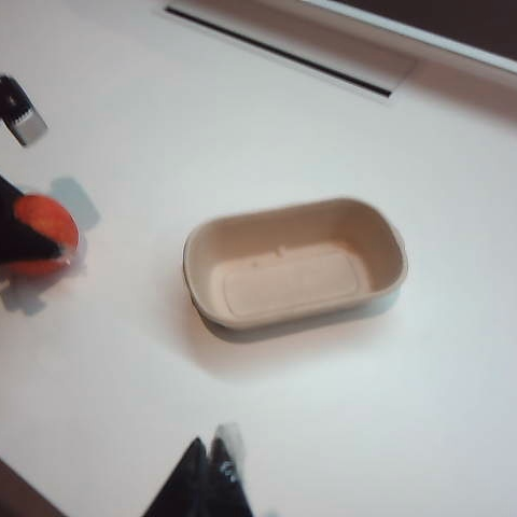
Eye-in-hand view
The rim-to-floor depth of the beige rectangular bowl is 5 centimeters.
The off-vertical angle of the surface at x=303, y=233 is 15 deg.
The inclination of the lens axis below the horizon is 55 deg.
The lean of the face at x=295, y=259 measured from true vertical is 88 deg.
